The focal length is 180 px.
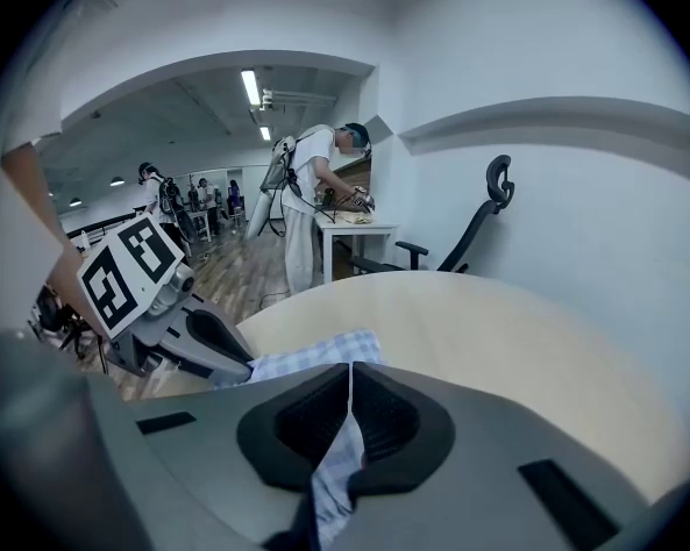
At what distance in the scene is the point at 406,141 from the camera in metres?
1.215

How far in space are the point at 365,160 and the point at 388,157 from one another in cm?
86.7

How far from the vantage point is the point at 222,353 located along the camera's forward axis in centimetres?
15.3

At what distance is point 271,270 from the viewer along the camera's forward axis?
7.507ft

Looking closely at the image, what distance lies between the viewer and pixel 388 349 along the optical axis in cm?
23.5

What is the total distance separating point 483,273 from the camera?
2.796 feet

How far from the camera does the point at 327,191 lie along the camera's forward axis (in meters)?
3.675

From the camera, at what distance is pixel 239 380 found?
0.156m

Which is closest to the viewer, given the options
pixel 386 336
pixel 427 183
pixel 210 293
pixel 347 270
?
pixel 386 336

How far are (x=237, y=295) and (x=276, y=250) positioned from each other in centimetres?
150.5

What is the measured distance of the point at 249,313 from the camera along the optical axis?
144.2cm

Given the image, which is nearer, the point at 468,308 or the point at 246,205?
the point at 468,308

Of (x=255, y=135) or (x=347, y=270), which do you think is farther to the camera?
(x=255, y=135)

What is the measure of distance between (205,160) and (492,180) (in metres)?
6.680

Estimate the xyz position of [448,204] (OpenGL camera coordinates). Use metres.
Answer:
(0.692, 0.483, -1.033)

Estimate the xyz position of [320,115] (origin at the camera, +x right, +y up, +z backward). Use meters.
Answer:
(-0.649, 4.044, -3.552)

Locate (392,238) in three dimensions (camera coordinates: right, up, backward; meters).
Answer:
(0.368, 0.285, -1.322)

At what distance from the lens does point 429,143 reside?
3.494ft

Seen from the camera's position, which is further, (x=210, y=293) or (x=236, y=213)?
(x=236, y=213)

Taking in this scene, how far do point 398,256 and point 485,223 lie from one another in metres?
0.756

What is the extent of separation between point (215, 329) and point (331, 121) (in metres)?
4.361

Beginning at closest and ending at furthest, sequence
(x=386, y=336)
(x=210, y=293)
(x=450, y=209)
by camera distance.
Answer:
(x=386, y=336)
(x=450, y=209)
(x=210, y=293)

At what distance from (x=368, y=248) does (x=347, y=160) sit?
154.8cm
